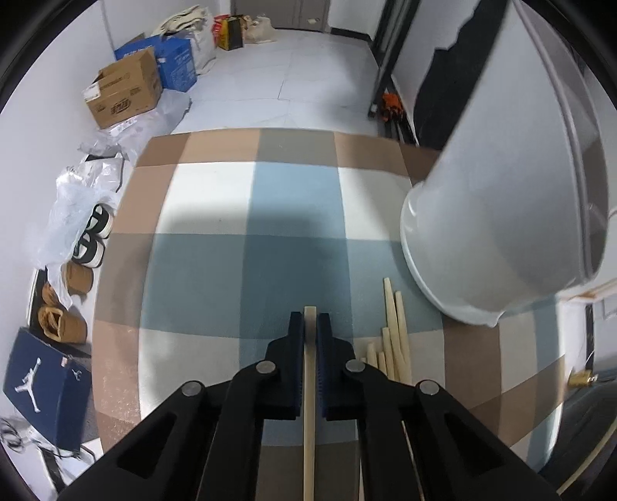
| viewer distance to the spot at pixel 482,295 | 103 mm |
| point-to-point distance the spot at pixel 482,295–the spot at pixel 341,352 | 84 mm |
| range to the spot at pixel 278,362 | 84 mm |
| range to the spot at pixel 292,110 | 810 mm |
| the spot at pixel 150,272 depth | 126 mm |
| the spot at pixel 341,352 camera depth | 91 mm |
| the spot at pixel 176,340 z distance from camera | 115 mm |
